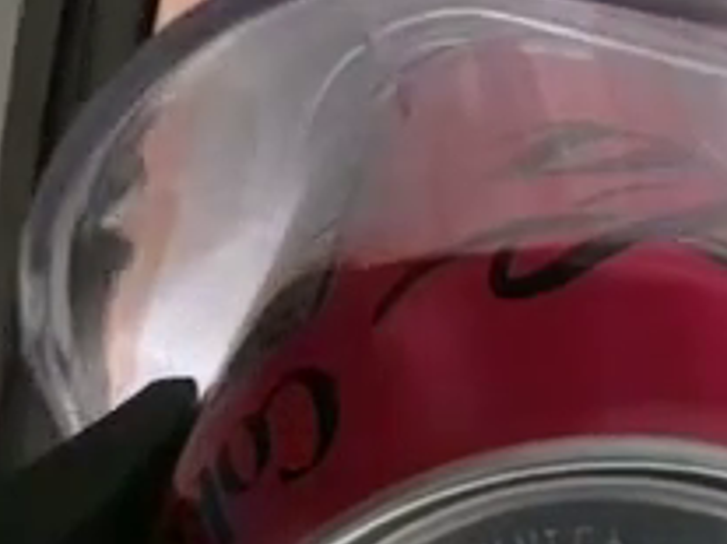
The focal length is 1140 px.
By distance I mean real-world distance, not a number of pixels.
Straight-line distance, the spot at pixel (721, 517) to the spot at pixel (135, 366): 157 mm.
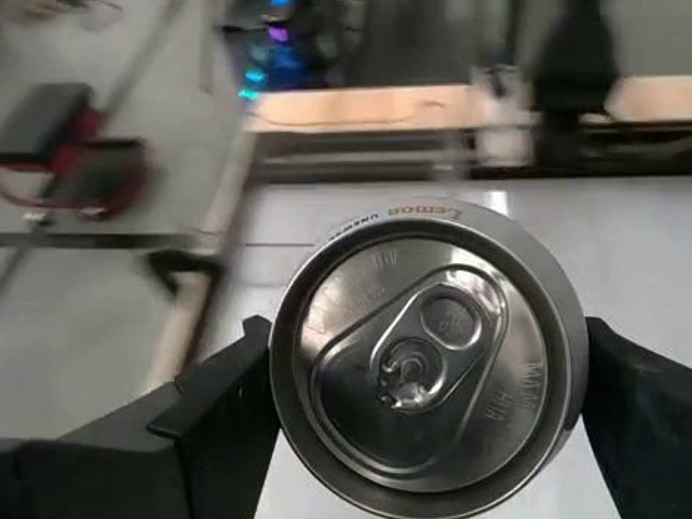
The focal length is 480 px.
Straight-line distance, the spot at pixel (170, 210) to the spot at pixel (536, 391): 1886 mm.
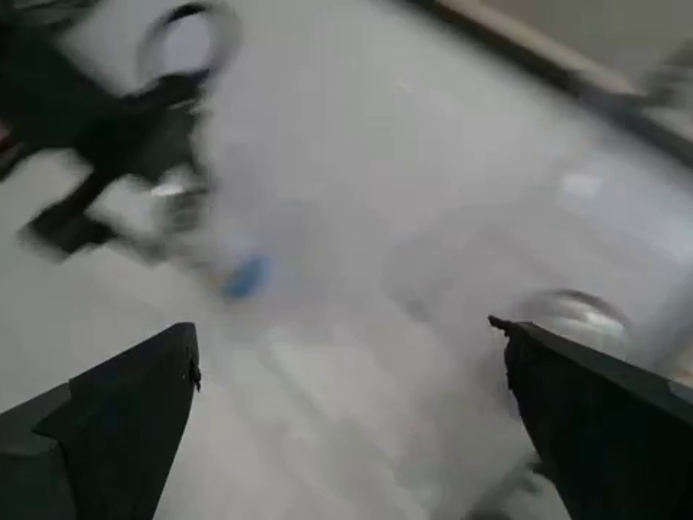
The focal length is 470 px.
Straight-line distance, the spot at pixel (446, 494) to the spot at pixel (504, 415): 79 mm.
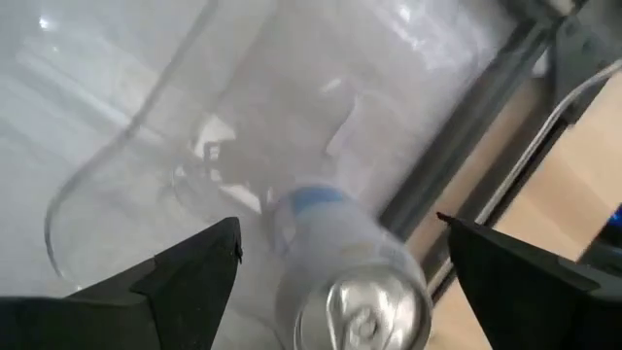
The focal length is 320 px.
Straight-line distance, the spot at pixel (28, 39) to the spot at pixel (349, 164): 225 mm.
